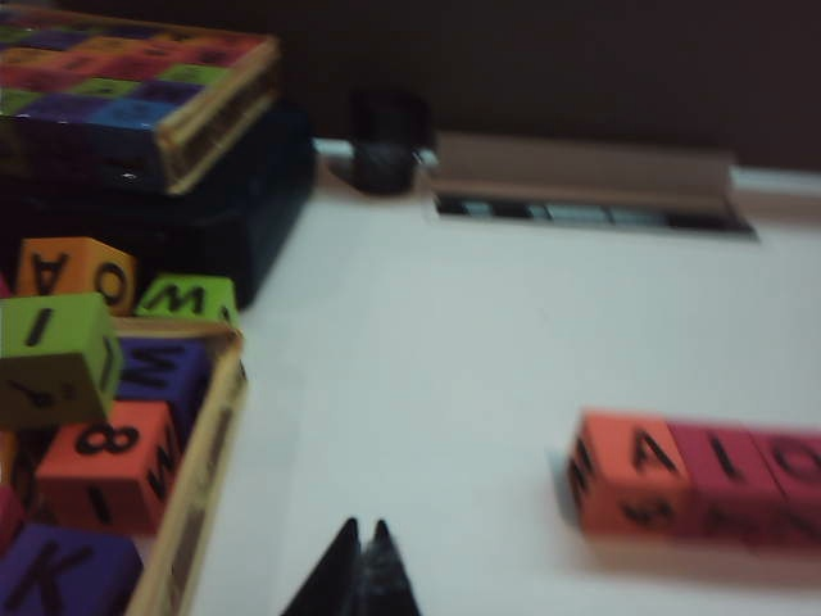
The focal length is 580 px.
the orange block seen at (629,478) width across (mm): 72
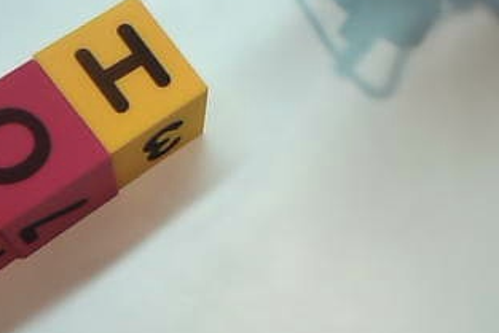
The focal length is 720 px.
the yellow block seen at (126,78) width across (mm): 45
